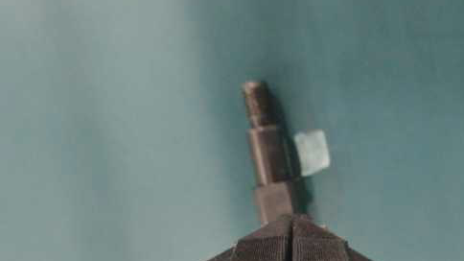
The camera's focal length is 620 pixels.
the tape scrap at (313, 152) grip opening (centimeters): 1.2
the shaft at (266, 152) to the tape scrap at (313, 152) straight line (centimeters): 2.1
